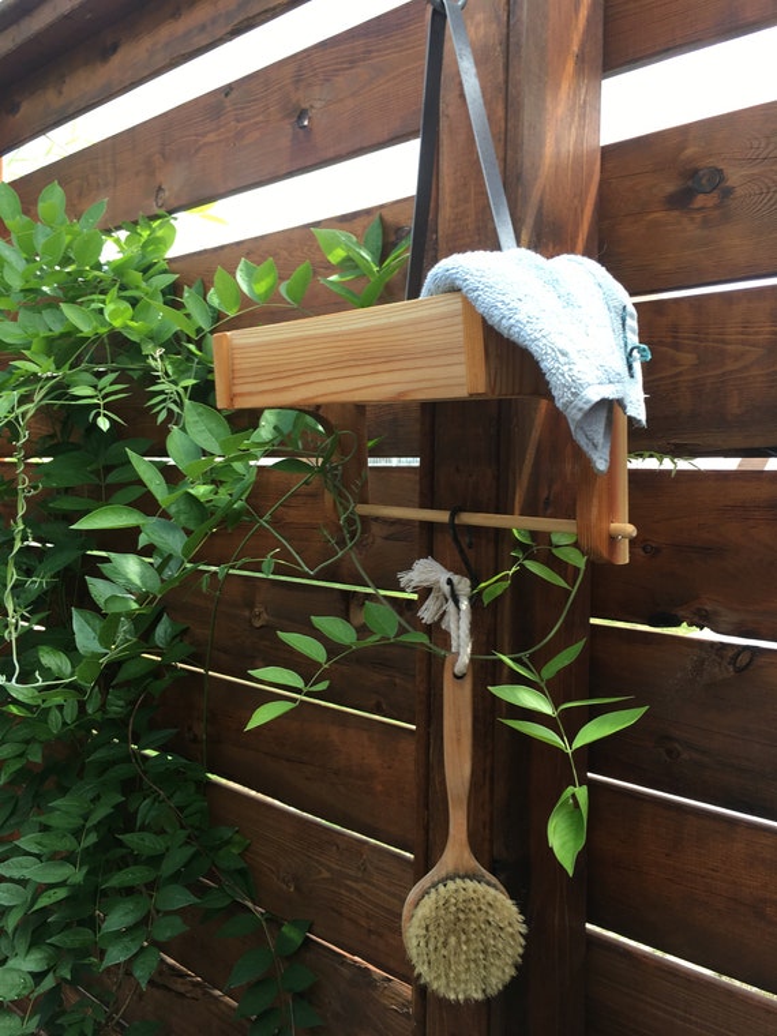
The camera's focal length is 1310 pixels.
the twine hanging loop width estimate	2 inches
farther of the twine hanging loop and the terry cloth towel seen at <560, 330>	the twine hanging loop
